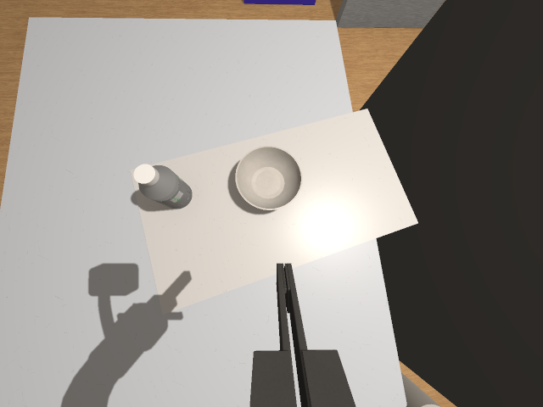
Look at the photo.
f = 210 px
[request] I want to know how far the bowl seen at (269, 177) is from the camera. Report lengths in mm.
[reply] Its depth is about 453 mm.
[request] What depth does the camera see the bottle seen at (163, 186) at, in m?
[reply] It's roughly 0.326 m from the lens.
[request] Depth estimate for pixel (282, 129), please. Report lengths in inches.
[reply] It's roughly 19.1 in from the lens.
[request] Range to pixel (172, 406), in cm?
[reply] It's about 36.4 cm away.
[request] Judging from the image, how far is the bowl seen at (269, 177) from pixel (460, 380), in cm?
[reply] I get 78.8 cm.
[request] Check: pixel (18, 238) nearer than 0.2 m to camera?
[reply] No
